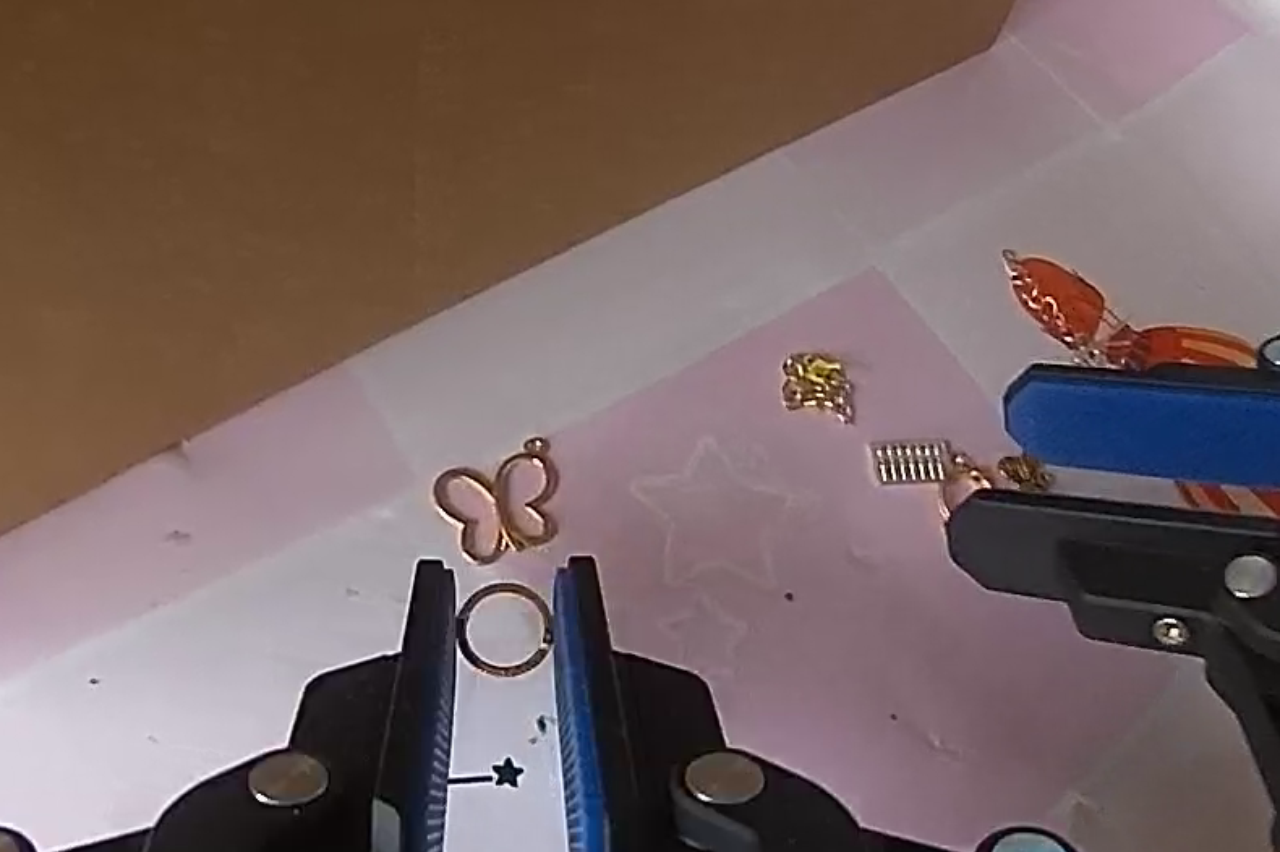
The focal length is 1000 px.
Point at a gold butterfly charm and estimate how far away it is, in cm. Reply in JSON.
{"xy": [496, 504], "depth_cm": 15.1}
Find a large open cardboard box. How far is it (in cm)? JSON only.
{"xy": [177, 80], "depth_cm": 9.7}
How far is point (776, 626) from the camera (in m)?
0.143
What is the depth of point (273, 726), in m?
0.130
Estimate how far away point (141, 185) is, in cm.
10.5
